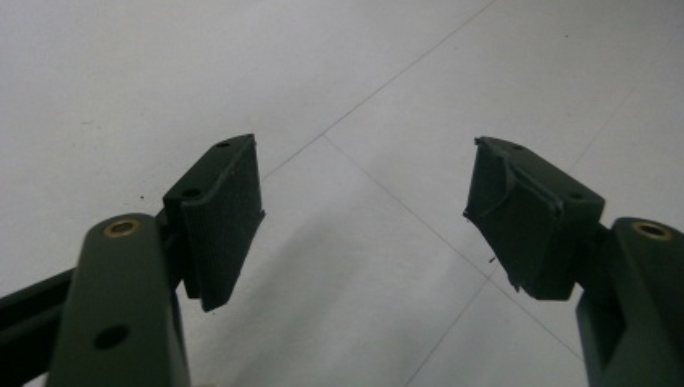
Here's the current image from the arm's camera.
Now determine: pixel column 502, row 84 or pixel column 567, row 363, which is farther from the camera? Pixel column 502, row 84.
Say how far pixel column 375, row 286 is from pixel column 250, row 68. 12.2 cm.
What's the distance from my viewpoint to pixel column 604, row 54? 19.6 cm.
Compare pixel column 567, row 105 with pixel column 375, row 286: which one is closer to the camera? Pixel column 375, row 286.
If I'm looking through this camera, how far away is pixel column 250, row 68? 17.5 cm.
